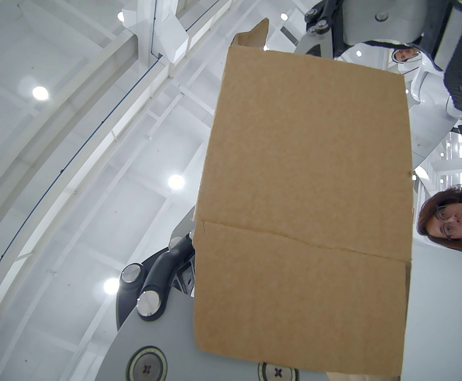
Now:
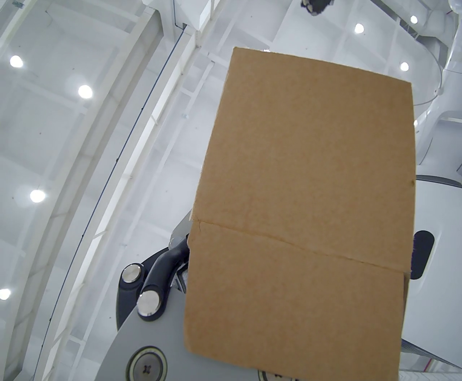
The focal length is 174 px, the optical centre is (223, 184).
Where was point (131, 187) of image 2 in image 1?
[73, 203]
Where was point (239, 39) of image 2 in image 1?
[208, 79]
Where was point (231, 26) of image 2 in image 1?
[205, 65]
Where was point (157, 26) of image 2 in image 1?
[132, 49]
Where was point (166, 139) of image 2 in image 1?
[124, 156]
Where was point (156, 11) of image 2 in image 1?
[134, 35]
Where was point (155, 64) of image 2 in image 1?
[125, 81]
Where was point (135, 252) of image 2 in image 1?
[66, 281]
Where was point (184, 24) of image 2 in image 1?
[160, 54]
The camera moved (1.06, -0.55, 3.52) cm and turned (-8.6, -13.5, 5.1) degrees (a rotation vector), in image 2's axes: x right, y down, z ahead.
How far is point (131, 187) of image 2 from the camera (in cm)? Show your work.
Same point in image 1: (73, 203)
Lens distortion: small
With the camera's turn undone = (73, 203) rotated by (8.6, 13.5, -5.1) degrees = (135, 185)
Shift in x = 135 - 131 = 4 px, too small to triangulate
Depth: about 307.9 cm
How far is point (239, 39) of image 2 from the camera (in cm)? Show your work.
Same point in image 1: (208, 79)
Lens distortion: too large to triangulate
Depth: about 308.3 cm
